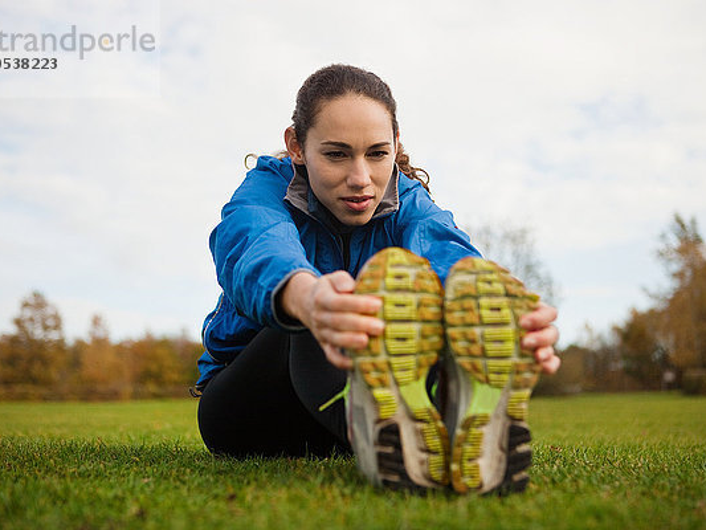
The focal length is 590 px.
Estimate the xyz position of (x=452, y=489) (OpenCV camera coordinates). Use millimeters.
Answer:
(309, 699, 1844)

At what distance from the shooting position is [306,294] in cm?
181

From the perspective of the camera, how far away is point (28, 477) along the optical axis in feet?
7.21

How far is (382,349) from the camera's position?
5.59 ft

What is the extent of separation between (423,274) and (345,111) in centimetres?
102

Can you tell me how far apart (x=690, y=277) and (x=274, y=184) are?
3567cm

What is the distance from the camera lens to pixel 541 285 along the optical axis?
33.1m

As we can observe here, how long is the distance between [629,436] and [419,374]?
5272mm

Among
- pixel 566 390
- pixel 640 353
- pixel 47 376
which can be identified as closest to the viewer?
pixel 566 390

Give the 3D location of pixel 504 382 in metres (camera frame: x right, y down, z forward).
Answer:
(0.45, 0.35, 1.75)

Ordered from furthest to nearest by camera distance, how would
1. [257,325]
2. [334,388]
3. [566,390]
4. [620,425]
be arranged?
[566,390] → [620,425] → [257,325] → [334,388]

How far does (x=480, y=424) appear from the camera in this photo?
1.75 meters

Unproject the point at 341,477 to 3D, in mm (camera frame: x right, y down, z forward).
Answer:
(-42, 751, 2096)

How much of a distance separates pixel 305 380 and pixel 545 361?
3.15ft

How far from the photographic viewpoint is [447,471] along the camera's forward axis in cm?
181

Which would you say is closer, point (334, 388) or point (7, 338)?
point (334, 388)

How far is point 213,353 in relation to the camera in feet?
9.78

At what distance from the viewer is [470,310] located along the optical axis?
1.77 m

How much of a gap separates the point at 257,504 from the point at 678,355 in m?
35.6

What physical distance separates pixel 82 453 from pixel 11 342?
38558 mm

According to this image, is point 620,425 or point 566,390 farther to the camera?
point 566,390

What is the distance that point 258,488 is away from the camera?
1.97 metres
